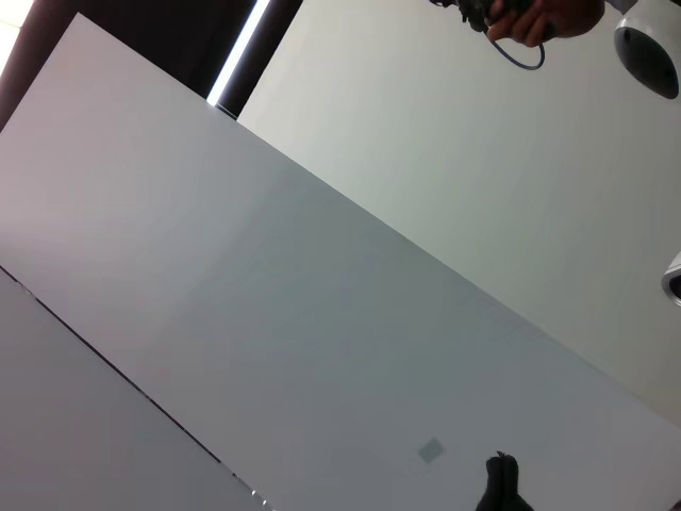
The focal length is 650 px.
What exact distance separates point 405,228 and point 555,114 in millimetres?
552

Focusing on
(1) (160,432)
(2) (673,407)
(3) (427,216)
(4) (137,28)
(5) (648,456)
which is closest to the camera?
(5) (648,456)

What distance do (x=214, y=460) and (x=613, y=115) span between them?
1.570 metres

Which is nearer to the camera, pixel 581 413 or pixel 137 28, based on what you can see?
pixel 581 413

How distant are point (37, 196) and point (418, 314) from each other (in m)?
0.581

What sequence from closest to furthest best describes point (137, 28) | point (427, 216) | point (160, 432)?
1. point (160, 432)
2. point (427, 216)
3. point (137, 28)

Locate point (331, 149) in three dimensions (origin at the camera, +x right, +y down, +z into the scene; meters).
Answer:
(-0.006, -0.361, 2.137)

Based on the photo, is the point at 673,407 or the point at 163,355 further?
the point at 673,407

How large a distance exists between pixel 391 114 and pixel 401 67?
0.158 m

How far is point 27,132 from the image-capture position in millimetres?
972

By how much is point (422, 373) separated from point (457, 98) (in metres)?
1.426

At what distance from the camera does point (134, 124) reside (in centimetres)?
93.4

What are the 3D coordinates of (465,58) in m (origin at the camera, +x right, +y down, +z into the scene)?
(0.414, -0.630, 2.045)

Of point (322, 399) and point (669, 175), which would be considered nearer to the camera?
point (322, 399)

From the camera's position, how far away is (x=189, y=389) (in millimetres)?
864

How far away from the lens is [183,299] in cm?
88.0

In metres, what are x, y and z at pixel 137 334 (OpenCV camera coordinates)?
(-0.268, 0.104, 0.891)

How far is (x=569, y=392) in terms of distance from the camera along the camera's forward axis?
0.743 m

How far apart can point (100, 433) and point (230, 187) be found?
0.352 meters

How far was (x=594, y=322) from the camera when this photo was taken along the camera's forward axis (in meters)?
1.817

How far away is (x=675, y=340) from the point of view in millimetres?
1747

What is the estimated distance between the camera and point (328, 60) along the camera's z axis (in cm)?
219.3

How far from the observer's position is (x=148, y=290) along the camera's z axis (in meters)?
0.895
